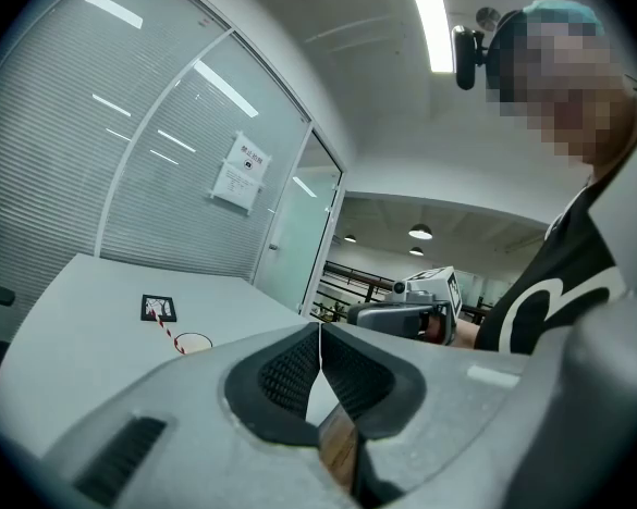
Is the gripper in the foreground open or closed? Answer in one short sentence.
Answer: The gripper looks closed or nearly closed, with its fingertips meeting.
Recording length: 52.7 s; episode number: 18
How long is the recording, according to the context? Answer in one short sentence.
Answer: The recording is 52.7 s long.
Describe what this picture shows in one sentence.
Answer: A gripper with black textured fingers is in front of a white table holding a few small items, with a frosted glass wall behind and a person in a dark shirt on the right.
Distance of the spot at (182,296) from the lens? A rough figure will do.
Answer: Around 0.6 m.
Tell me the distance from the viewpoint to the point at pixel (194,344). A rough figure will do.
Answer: Looks like 0.3 m.
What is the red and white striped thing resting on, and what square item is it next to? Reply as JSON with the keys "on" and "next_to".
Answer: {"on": "white table", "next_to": "black and white square card"}
